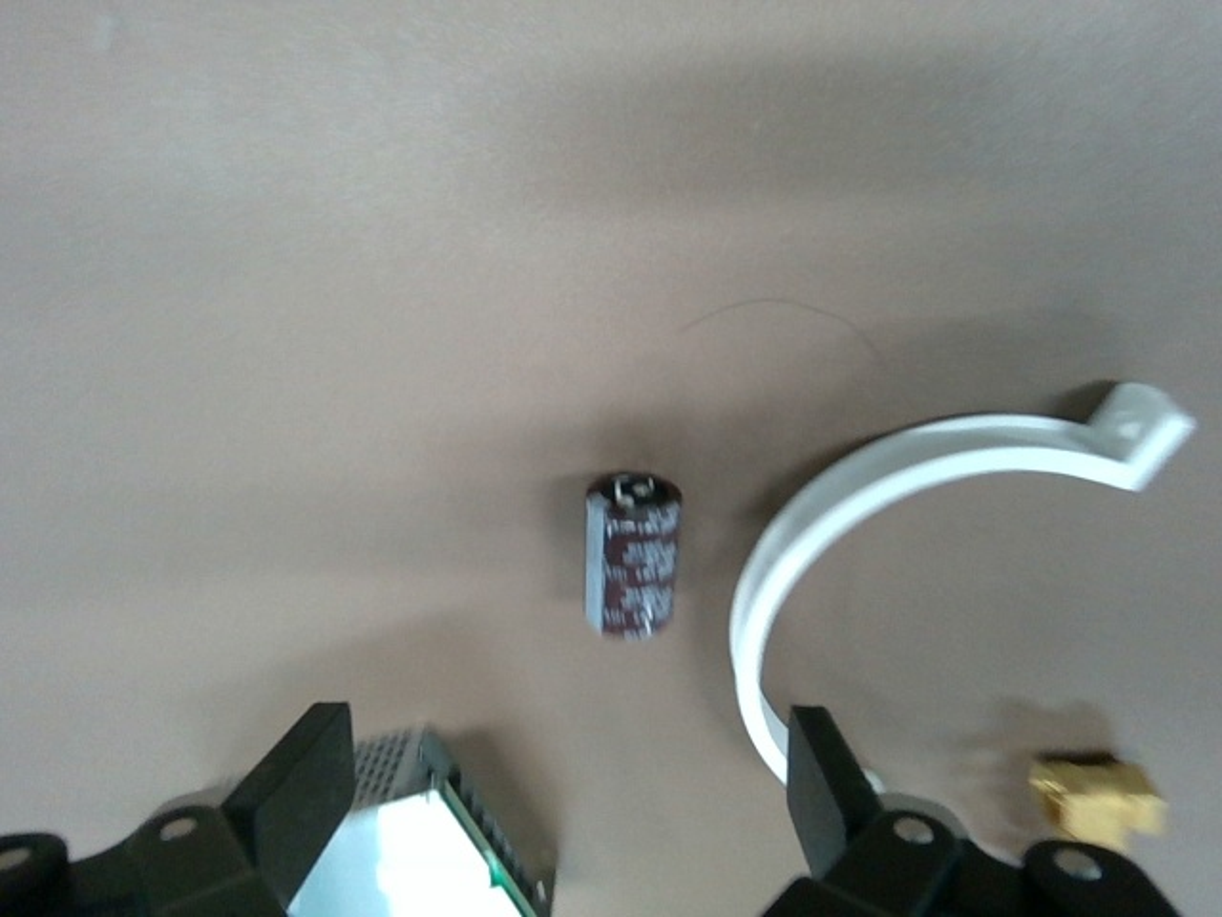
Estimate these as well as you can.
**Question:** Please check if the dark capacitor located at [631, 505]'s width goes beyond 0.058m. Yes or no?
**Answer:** No.

